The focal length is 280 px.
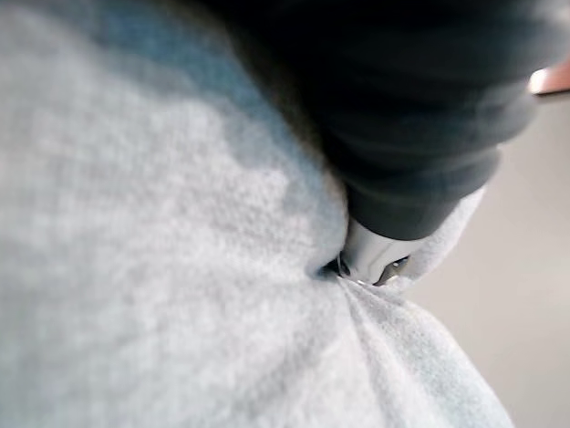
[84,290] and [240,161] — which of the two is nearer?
[84,290]

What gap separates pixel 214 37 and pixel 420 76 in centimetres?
5.1

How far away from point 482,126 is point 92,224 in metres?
0.091

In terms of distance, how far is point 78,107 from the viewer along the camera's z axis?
6.3cm

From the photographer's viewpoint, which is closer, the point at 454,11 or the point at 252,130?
the point at 454,11

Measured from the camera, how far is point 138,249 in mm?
68

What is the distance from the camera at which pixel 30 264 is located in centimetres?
6.7

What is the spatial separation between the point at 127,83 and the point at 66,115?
17mm

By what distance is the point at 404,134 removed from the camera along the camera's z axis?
0.213 ft

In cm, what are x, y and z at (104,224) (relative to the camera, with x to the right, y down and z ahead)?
(-4.2, 0.2, 6.5)

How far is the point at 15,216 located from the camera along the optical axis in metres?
0.066

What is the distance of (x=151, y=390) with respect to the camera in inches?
2.42

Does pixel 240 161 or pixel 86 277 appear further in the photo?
pixel 240 161

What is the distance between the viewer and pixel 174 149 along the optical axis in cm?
7.9

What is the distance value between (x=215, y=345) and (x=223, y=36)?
0.269 ft

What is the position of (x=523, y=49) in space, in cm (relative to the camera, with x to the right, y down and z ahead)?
(4.5, -3.1, 5.1)

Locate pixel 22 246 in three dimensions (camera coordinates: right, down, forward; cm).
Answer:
(-6.3, 0.8, 6.7)

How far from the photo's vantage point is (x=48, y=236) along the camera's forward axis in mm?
69

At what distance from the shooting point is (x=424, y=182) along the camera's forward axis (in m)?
0.069

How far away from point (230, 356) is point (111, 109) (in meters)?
0.072
